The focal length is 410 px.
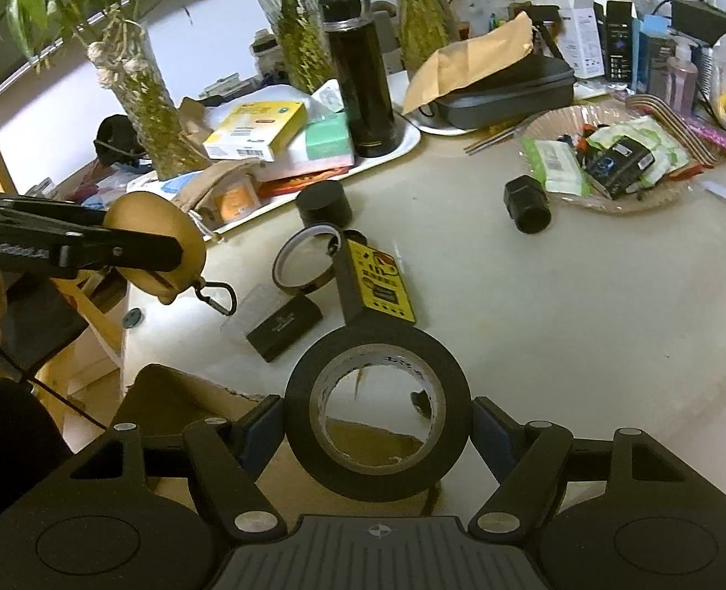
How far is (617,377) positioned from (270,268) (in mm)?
363

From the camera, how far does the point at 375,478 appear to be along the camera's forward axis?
125mm

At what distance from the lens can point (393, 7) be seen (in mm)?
828

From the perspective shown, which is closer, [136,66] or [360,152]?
[136,66]

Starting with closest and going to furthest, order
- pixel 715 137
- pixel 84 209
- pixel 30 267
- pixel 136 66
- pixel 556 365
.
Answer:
pixel 30 267
pixel 84 209
pixel 556 365
pixel 136 66
pixel 715 137

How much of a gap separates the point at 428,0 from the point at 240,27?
1.923 ft

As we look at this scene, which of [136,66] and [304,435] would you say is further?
[136,66]

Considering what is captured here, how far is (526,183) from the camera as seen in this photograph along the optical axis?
0.382 meters

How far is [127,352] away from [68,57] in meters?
0.936

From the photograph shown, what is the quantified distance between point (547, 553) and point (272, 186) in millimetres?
554

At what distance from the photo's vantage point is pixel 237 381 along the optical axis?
360 millimetres

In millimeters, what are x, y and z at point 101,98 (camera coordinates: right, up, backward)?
(-724, 541, -876)

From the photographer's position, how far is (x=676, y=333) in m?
0.278

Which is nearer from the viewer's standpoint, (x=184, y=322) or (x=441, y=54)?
(x=184, y=322)

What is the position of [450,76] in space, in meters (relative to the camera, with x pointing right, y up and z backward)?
(0.111, 0.283, -0.474)

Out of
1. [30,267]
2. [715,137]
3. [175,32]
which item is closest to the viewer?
[30,267]

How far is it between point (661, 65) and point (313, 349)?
2.294 ft

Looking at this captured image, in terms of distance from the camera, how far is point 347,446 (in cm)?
25.1

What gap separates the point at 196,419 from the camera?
1.096 feet

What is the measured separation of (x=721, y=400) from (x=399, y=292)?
29.6 cm

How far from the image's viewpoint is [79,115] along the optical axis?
87.9 centimetres

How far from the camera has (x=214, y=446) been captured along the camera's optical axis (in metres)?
0.081

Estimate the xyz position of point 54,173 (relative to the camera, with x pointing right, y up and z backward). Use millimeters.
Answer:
(-930, 368, -950)
